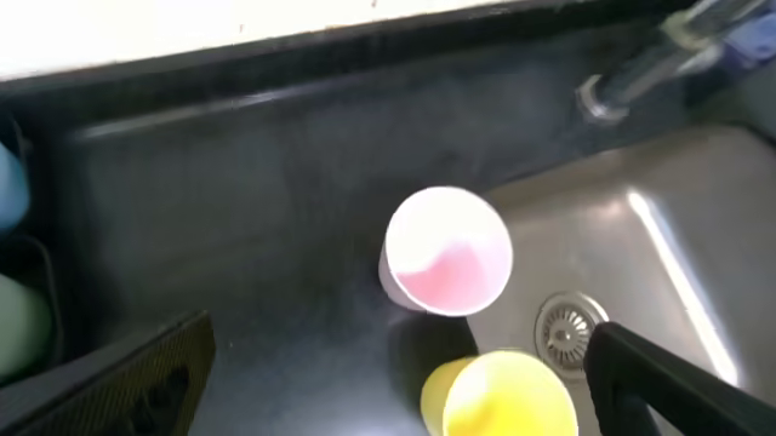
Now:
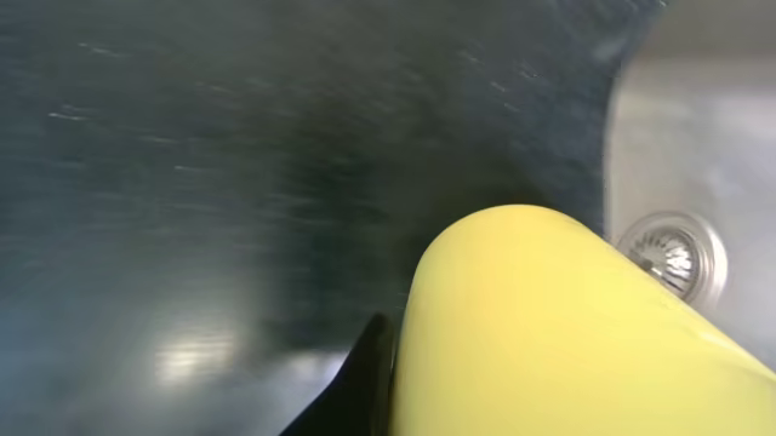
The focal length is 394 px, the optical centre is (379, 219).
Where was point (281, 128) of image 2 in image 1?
[302, 330]
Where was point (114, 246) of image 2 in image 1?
[238, 408]
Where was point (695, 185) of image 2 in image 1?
[503, 295]
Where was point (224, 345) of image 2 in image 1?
out of view
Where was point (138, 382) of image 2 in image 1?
out of view
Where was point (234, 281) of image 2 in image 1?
[296, 409]
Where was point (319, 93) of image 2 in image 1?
[314, 309]
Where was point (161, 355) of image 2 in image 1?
out of view
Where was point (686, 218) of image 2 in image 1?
[505, 312]
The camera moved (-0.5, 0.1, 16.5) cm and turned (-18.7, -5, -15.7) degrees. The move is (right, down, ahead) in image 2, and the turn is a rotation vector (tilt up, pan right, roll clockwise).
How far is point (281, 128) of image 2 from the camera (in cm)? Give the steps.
Match in image 1: (302, 330)
Lens distortion: small
With the camera's turn undone = (302, 330) rotated by (18.7, 5, 15.7) degrees = (330, 180)
Parallax in y = 180 - 128 = 52 px
Pixels from centre = 180 - 219 = -39 px
Depth = (focal length × move down - pixels from centre × move ahead) / parallax = (394 × 0.1 - (-39) × 16.5) / 52 = (39.4 - (-643.5)) / 52 = 682.9 / 52 = 13.1 cm
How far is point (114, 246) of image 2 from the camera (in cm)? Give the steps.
Match in image 1: (238, 408)
Lens distortion: small
With the camera's turn undone = (238, 408) rotated by (18.7, 5, 15.7) degrees = (261, 230)
Parallax in x = 261 - 114 = 147 px
Pixels from centre = 261 - 379 = -118 px
Depth = (focal length × move right - pixels from centre × move ahead) / parallax = (394 × (-0.5) - (-118) × 16.5) / 147 = (-197 - (-1947)) / 147 = 1750 / 147 = 11.9 cm
